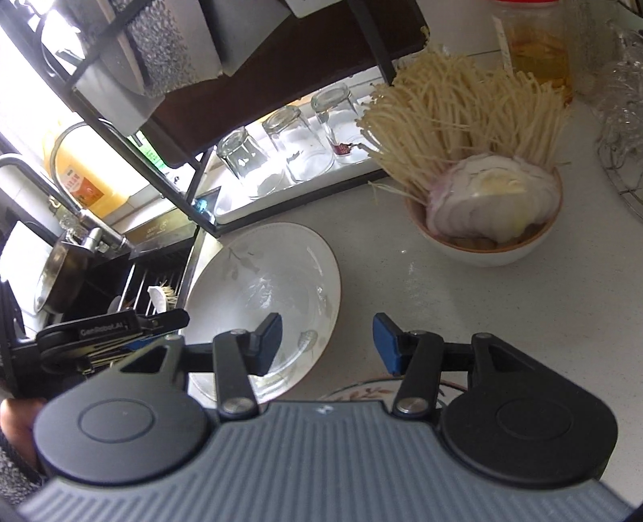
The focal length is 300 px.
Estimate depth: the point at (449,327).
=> 210 millimeters
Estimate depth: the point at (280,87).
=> 296 millimeters
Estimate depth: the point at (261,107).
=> 316 millimeters
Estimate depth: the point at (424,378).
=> 66 millimeters
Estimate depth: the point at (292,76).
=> 286 millimeters
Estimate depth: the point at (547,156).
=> 158 millimeters
